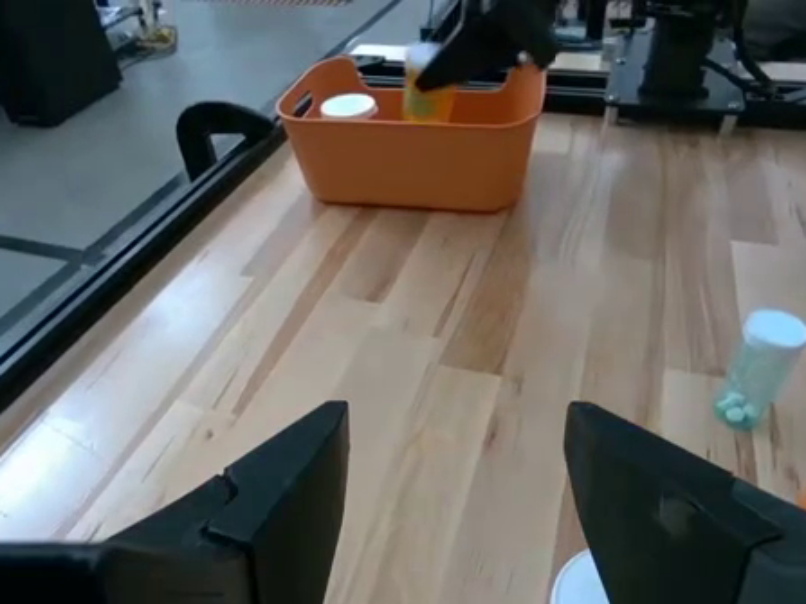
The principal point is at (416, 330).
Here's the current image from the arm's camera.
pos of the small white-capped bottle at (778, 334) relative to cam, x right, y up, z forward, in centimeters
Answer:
[16.5, -0.2, 26.3]
